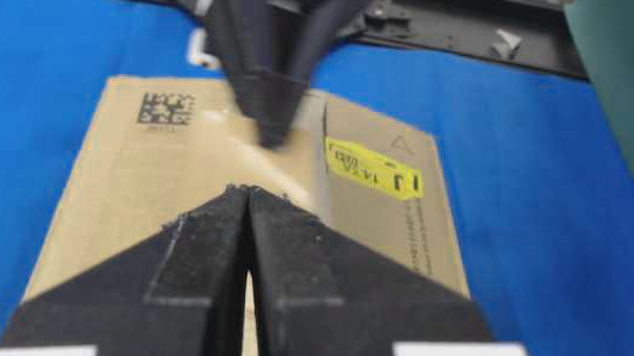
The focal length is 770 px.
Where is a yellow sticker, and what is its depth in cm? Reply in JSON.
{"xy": [368, 168], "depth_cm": 43.5}
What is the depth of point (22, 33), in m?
0.693
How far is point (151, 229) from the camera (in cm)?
37.2
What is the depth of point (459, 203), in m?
0.615
